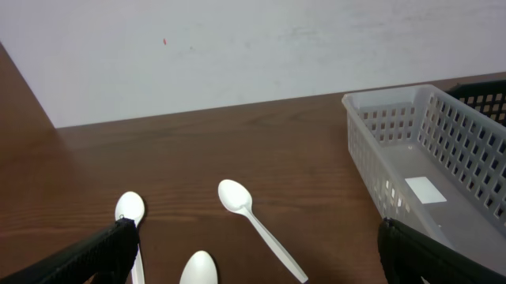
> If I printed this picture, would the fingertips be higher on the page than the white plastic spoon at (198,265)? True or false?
True.
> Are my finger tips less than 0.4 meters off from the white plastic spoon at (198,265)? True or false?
True.
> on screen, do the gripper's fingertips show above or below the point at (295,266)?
In the shot, the gripper's fingertips are above the point at (295,266).
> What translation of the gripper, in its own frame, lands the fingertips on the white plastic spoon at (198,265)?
You'd move 0.057 meters left, 0.155 meters down and 0.108 meters forward.
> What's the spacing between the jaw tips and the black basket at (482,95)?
It measures 0.412 meters.
